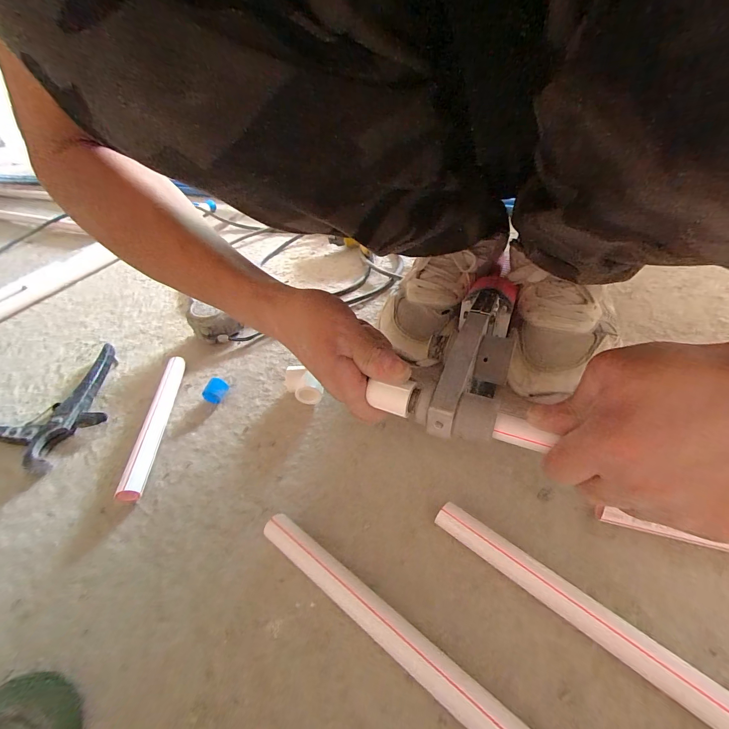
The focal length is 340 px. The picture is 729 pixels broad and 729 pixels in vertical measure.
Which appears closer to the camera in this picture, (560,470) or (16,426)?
(560,470)

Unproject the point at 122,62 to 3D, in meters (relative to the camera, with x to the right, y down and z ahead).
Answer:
(-0.087, -0.108, 0.121)

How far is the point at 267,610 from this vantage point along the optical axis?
0.237 m

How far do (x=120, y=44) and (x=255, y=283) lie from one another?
16.9 centimetres

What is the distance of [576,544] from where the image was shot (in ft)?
0.815

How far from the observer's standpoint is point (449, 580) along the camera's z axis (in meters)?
0.240

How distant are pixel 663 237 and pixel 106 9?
230 millimetres

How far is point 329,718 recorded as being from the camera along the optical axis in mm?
196

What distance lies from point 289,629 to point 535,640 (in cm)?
15.8

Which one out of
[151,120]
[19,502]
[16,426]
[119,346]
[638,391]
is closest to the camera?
[151,120]

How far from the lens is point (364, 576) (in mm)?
246

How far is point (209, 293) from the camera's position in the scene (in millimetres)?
285

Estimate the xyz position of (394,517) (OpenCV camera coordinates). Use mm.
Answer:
(25, 124, 275)

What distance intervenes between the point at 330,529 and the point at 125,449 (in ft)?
0.772

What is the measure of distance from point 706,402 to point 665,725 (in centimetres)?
17.6

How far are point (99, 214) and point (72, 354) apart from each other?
31.1cm

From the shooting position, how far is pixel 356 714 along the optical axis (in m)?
0.196

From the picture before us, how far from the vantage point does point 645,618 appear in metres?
0.215

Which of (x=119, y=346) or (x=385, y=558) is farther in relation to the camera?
(x=119, y=346)

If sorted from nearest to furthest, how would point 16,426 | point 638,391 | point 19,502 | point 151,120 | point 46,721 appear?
1. point 151,120
2. point 638,391
3. point 46,721
4. point 19,502
5. point 16,426

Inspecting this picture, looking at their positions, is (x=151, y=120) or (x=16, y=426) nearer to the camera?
(x=151, y=120)

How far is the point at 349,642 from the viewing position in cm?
22.0

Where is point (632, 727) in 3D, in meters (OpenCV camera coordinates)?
(0.144, 0.195, 0.182)
